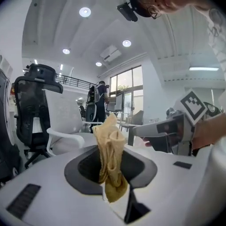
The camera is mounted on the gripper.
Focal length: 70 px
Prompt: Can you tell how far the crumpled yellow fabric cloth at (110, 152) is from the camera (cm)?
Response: The crumpled yellow fabric cloth at (110, 152) sits about 8.0 cm away.

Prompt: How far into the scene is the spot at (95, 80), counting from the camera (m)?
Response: Its depth is about 5.508 m.

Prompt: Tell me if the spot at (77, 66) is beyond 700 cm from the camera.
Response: no

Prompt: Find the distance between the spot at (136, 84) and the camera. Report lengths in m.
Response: Somewhere near 4.144 m.

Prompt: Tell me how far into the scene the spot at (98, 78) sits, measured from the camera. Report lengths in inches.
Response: Roughly 219.8 in.

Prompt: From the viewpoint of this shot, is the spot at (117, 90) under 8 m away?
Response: yes

